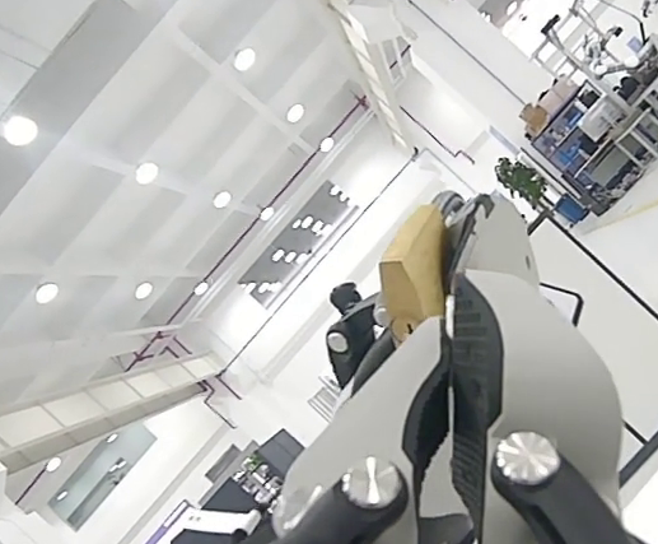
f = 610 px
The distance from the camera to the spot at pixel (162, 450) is 6.0 m.
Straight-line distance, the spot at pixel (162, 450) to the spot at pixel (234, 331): 1.4 m.
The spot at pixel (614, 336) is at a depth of 1.9 m.
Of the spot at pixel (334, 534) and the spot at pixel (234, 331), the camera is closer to the spot at pixel (334, 534).
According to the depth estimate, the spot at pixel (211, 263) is 6.6 m from the camera.
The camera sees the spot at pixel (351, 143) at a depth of 6.5 m.
